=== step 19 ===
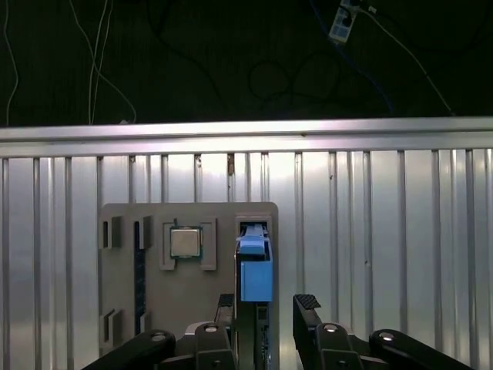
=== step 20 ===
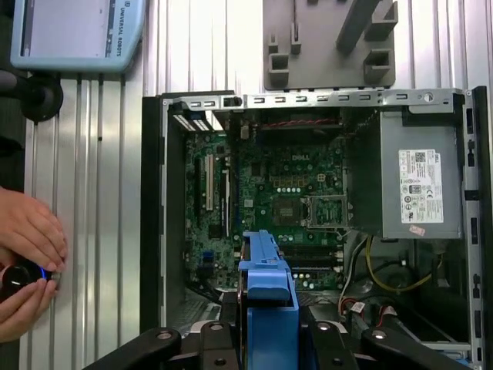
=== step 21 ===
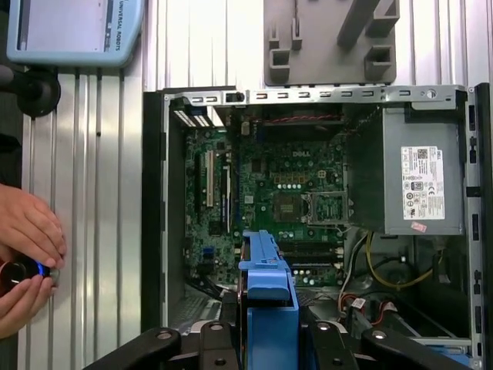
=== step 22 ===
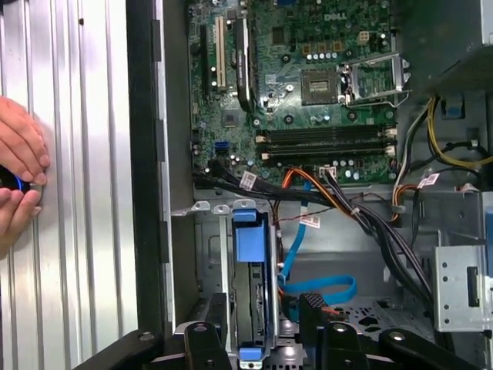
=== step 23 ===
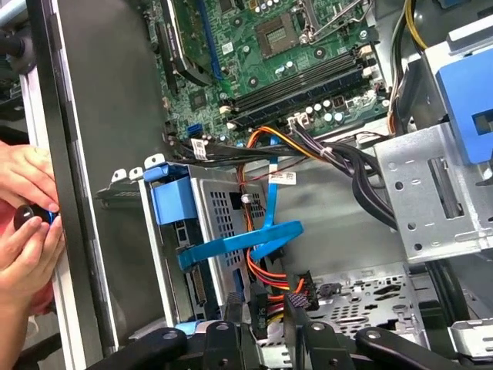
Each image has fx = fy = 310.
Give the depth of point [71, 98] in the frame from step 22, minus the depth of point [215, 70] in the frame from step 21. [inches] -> -3.3 in.
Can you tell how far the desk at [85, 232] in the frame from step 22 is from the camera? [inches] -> 16.5 in.
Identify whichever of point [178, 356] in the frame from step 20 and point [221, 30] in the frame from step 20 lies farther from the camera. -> Point [221, 30] in the frame from step 20.
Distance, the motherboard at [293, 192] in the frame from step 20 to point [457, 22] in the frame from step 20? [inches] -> 14.8 in.
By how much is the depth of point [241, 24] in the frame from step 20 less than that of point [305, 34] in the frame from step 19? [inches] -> 26.4 in.
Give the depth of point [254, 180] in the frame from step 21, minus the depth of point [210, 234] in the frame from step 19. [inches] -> 5.2 in.
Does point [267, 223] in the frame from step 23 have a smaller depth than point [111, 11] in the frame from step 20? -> Yes.
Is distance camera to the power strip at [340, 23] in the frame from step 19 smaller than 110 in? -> Yes.
